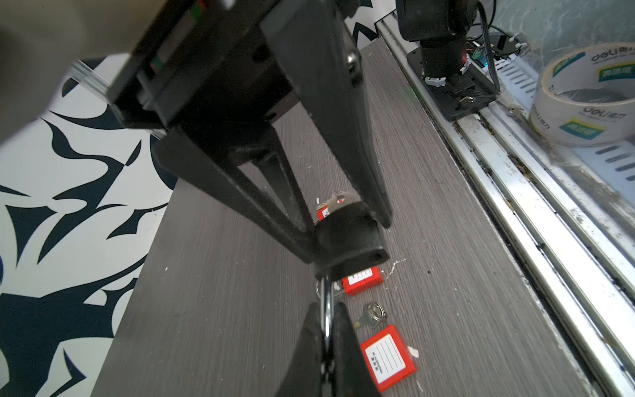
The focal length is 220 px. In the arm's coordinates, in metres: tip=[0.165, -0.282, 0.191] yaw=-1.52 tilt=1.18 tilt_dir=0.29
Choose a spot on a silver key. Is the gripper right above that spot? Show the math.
Silver key: at (373, 316)
Going straight down, the gripper lands at: (415, 346)
Offset right in the image ~ -0.038 m
Offset up in the image ~ 0.028 m
Image right, in the arm's axes = (cos(yaw), sin(yaw)) = (cos(-1.52), sin(-1.52)) = (0.051, -0.999)
Image up, in the arm's axes = (-sin(yaw), cos(yaw)) = (0.999, 0.051)
Move = offset right * image right + offset up * image up = -0.038 * (0.051, -0.999) + 0.028 * (0.999, 0.051) = (0.026, 0.039) m
Goal = tip + move = (0.165, -0.282) + (0.026, 0.039) = (0.191, -0.243) m
Length of the move = sqrt(0.026**2 + 0.039**2) = 0.047 m
Lined up (within 0.02 m)? 0.047 >= 0.02, so no
